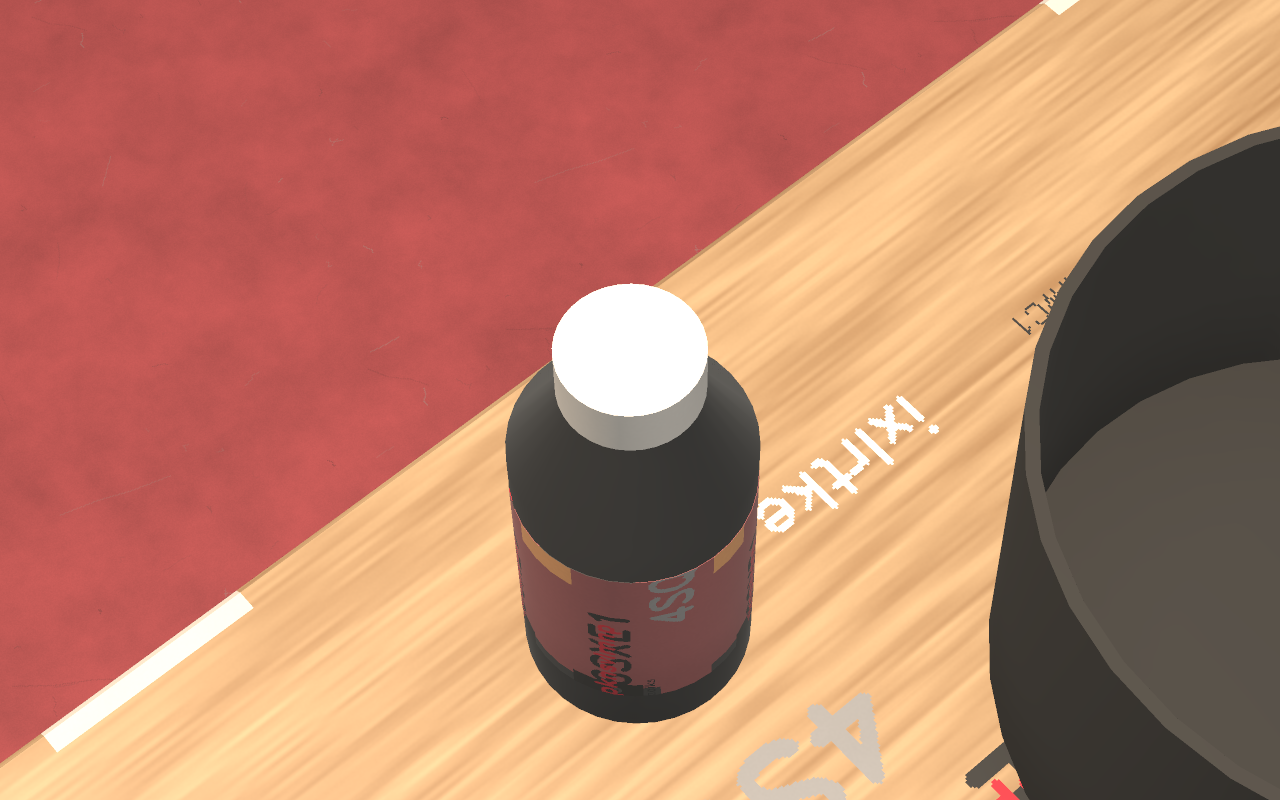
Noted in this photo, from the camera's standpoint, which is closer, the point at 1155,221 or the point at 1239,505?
the point at 1155,221

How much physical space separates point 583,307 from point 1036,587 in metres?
0.106

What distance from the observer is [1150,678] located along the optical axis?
59.3 centimetres

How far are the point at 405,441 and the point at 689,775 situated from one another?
3.044ft

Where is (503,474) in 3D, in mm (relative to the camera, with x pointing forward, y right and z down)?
(627, -32, 18)

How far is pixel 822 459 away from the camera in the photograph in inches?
24.72

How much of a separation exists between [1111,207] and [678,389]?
20.3 cm

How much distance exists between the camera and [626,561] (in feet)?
1.724

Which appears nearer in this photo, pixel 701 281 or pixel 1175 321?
pixel 1175 321

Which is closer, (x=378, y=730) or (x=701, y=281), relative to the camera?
(x=378, y=730)

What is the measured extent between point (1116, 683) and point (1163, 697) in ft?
0.325

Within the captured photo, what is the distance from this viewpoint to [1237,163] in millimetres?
559

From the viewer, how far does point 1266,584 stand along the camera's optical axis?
0.605 meters

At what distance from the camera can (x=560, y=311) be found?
1.545 metres

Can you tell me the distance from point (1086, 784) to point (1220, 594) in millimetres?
83

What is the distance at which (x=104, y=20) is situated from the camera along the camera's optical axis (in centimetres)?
166.1

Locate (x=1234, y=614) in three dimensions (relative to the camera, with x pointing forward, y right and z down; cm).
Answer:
(60.1, 13.5, 4.9)

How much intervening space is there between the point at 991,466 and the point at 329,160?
1.027 m

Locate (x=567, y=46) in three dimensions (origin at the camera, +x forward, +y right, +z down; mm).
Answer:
(1646, -45, -221)

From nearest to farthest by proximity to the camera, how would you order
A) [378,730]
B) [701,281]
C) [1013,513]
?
[1013,513], [378,730], [701,281]

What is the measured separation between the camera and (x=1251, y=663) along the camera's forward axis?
595 millimetres

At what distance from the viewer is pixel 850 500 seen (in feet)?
2.041

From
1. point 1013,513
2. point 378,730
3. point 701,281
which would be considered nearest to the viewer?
point 1013,513
